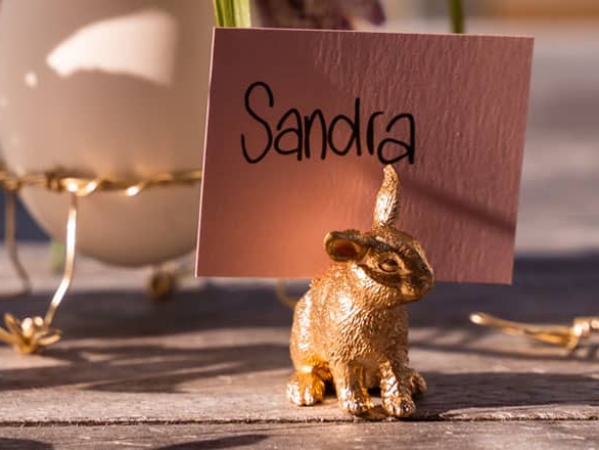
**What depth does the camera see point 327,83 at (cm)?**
27.5 centimetres

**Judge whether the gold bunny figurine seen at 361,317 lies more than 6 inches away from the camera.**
yes

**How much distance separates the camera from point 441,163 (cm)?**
28.0 centimetres

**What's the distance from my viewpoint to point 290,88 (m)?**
0.275 metres

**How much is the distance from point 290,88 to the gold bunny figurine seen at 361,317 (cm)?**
3.6 centimetres

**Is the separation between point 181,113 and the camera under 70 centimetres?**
yes

